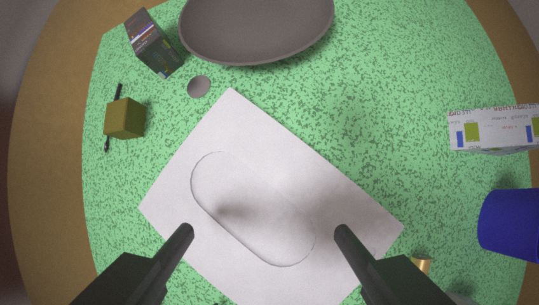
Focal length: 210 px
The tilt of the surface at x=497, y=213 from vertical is 0 deg.
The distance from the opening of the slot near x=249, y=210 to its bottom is 3 mm.
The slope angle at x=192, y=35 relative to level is 46 deg.
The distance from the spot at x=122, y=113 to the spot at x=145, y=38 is 72 mm.
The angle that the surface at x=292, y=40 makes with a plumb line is 62 deg.
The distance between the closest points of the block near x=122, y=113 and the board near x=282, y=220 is 47 mm.
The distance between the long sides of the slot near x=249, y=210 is 52 mm.
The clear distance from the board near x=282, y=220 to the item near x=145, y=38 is 67 mm.
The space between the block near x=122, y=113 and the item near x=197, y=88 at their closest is 51 mm.
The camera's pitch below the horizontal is 80 deg.
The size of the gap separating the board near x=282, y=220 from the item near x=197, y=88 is 19 mm.
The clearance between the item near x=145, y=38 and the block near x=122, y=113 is 34 mm.
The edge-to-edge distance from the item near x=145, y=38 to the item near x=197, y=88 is 24 mm.
